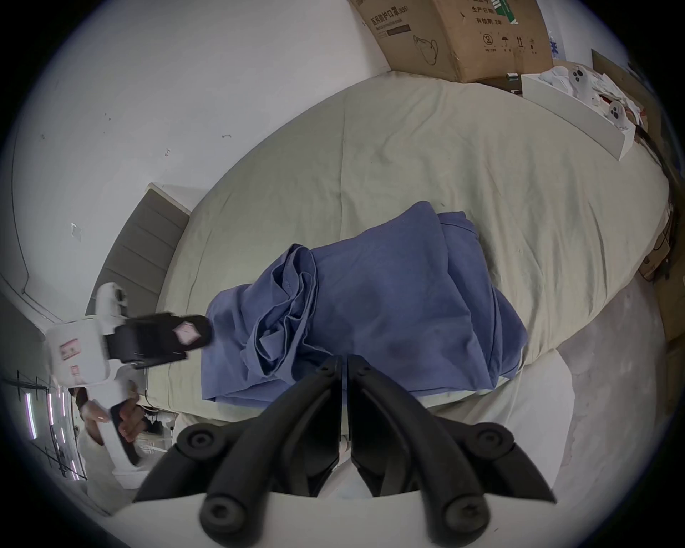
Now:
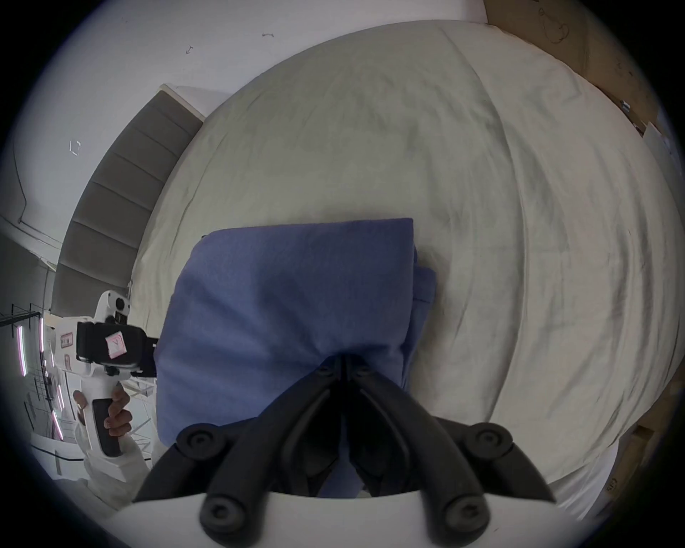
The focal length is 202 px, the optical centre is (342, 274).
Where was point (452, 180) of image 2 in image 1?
[311, 240]
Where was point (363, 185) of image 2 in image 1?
[277, 255]
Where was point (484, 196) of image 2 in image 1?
[324, 241]
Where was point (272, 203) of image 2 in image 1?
[241, 274]
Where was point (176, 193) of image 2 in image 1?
[181, 277]
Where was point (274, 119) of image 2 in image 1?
[239, 220]
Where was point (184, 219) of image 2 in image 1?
[192, 294]
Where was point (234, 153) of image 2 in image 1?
[219, 246]
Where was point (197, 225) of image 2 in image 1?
[202, 295]
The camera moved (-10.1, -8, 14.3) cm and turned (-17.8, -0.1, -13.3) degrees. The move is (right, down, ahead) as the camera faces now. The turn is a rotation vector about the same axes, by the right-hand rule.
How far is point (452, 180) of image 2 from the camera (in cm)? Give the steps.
Match in image 1: (311, 240)
Lens distortion: too large to triangulate
Estimated depth ~ 12.3 cm
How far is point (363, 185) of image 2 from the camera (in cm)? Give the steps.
Match in image 1: (277, 255)
Lens distortion: small
With the camera's turn undone = (277, 255) rotated by (17.8, 0.1, 13.3) degrees = (286, 172)
Shift in x = 286 - 363 = -77 px
Pixels from centre = 286 - 342 = -56 px
Depth = (focal length * move right - pixels from centre * move ahead) / shift = (202 * (-10.1) - (-56) * 14.3) / (-77) = (-2040.2 - (-800.8)) / (-77) = -1239.4 / (-77) = 16.1 cm
